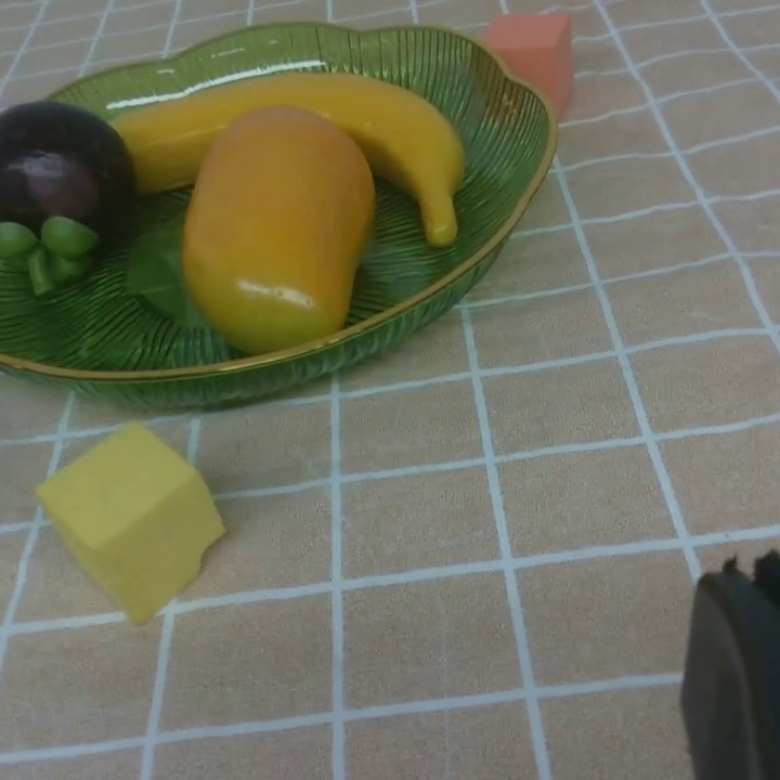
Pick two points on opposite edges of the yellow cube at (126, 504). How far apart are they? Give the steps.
True size ≈ 4.7 cm
Edges: (81, 455), (194, 579)
Size in pixels = √((194 − 81)² + (579 − 455)²) = 168 px
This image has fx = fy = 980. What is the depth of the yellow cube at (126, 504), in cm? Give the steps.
Distance = focal length × true size / size in pixels = 980 × 4.7 / 168 = 27.4 cm
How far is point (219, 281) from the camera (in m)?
0.314
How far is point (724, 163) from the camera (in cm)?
39.3
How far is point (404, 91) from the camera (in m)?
0.402
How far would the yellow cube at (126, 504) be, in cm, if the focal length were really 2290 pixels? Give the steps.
Distance = focal length × true size / size in pixels = 2290 × 4.7 / 168 = 64.1 cm
